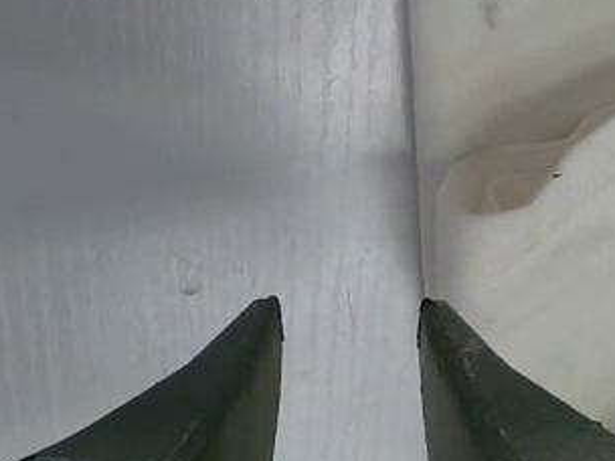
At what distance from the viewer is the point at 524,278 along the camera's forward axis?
0.184 m

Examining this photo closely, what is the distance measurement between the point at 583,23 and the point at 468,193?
5.2 centimetres

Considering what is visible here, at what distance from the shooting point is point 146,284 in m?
0.187

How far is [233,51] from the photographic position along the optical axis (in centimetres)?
17.4

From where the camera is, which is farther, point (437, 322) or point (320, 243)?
point (320, 243)

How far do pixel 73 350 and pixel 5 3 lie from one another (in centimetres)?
7.9

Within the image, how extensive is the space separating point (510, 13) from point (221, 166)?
0.075m

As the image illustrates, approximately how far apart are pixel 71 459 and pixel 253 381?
0.132 feet

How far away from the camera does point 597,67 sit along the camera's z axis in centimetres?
18.9

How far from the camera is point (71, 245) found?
181 mm

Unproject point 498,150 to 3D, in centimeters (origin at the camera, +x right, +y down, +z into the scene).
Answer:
(4.6, -1.9, 18.8)

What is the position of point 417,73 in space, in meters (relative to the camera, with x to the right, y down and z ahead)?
(0.025, -0.036, 0.182)

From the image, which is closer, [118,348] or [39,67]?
[39,67]

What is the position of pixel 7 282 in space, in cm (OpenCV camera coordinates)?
(-6.7, 1.1, 18.0)

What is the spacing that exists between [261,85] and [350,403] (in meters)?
0.087

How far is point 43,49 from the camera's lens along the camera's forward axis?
0.166 meters

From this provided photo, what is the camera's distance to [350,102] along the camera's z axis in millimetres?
183

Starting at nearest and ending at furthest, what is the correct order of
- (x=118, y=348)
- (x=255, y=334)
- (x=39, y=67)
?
(x=255, y=334) < (x=39, y=67) < (x=118, y=348)

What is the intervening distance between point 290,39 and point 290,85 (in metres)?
0.010

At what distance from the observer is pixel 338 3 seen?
17.5cm

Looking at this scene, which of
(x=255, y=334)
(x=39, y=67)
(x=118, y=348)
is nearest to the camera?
(x=255, y=334)

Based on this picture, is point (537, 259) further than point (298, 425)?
No

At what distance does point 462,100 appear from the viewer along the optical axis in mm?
184
